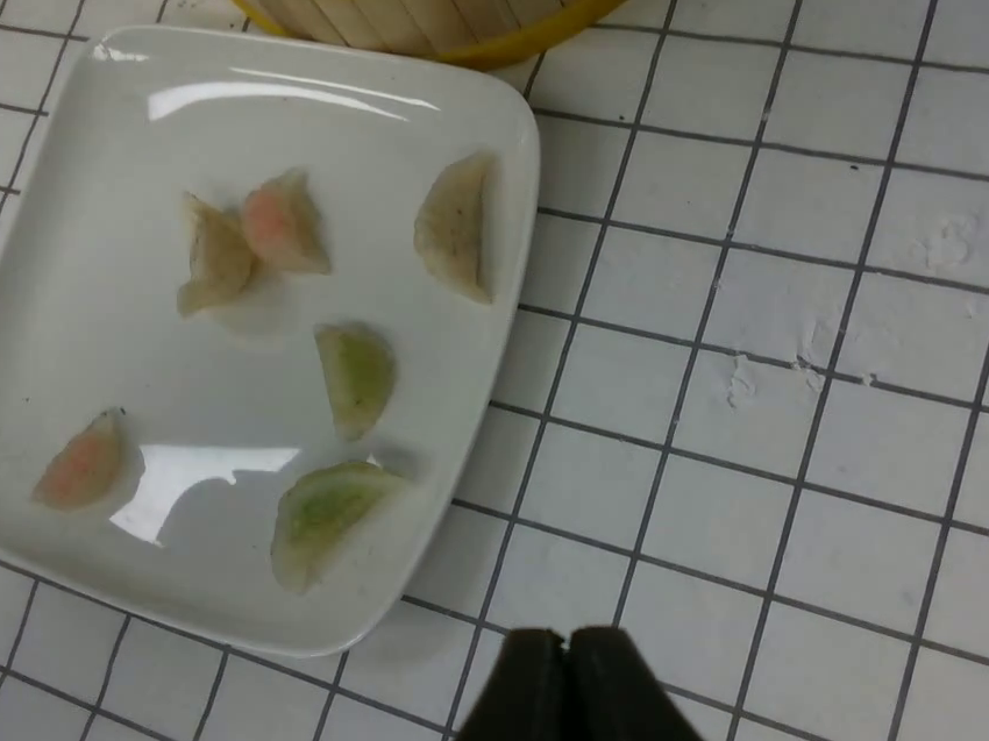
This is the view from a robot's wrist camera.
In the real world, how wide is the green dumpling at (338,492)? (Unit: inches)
Around 1.1 inches
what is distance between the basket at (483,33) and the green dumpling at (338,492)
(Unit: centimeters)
Around 18.7 centimeters
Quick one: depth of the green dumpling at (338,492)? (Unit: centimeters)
Around 38.9 centimeters
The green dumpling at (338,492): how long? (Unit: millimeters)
Around 52 millimeters
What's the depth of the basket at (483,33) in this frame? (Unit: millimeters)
Around 412 millimeters
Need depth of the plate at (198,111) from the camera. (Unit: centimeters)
Around 46.8 centimeters
